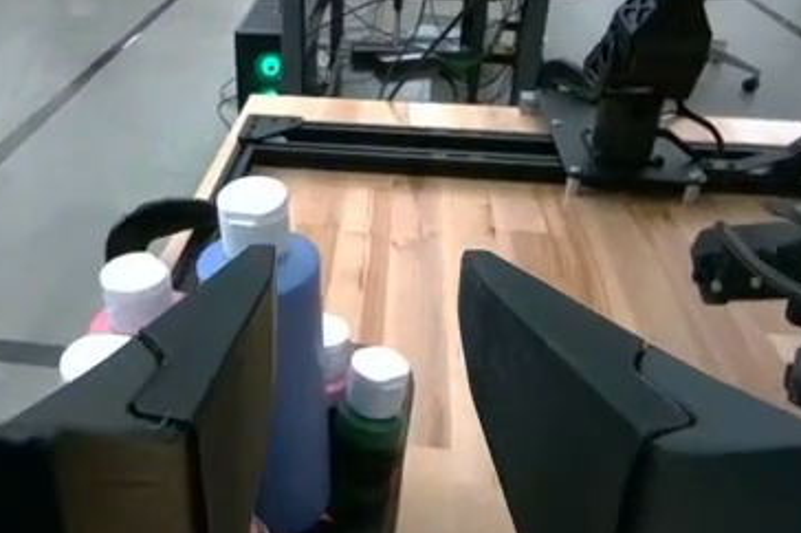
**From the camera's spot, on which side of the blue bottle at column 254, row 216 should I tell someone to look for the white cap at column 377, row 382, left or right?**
Right

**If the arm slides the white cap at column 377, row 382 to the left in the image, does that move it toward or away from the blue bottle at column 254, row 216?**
Toward

